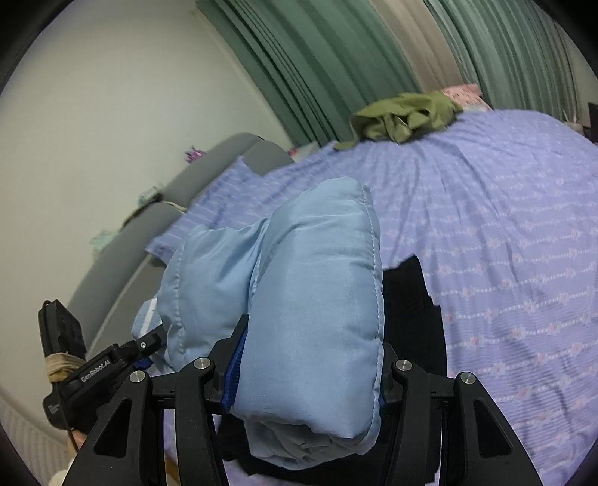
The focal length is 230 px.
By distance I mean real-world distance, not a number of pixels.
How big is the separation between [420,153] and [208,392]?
959mm

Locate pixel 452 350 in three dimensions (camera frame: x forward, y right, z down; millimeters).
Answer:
(286, 237, 147)

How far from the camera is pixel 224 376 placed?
7.5 centimetres

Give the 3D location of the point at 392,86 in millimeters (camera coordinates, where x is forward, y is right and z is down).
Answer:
(1446, 769, -1453)

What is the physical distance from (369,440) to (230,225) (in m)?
0.81

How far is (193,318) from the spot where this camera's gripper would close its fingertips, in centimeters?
7.0

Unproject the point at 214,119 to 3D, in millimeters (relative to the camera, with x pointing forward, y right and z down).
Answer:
(1448, -674, -1065)

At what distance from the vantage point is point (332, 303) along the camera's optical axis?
3.72 inches

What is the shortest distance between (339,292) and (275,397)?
5.1 cm

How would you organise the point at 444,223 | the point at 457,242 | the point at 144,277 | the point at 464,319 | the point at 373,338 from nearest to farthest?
the point at 373,338 → the point at 464,319 → the point at 457,242 → the point at 444,223 → the point at 144,277

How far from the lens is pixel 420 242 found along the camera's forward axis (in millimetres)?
462

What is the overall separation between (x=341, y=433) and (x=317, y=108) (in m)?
2.22

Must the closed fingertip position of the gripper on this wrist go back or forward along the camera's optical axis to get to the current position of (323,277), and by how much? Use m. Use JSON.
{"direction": "back", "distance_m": 0.027}

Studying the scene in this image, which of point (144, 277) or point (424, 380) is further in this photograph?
point (144, 277)

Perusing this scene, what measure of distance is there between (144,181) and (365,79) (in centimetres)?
186.4

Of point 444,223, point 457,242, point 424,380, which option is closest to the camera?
point 424,380

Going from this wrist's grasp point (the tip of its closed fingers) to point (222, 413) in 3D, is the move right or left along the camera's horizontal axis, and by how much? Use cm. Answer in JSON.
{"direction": "left", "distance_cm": 2.9}

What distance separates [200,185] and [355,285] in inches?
44.49

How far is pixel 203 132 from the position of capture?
1.36 metres

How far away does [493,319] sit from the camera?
270mm

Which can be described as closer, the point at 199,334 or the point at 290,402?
the point at 290,402

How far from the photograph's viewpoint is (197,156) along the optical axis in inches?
49.33

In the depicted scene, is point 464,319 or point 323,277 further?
point 464,319

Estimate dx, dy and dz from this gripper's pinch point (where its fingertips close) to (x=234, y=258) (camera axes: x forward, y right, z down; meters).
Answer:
(0.013, -0.044, -0.035)

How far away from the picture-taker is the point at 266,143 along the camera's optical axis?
1471 mm

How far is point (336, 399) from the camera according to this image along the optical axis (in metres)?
0.07

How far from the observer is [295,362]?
0.08 meters
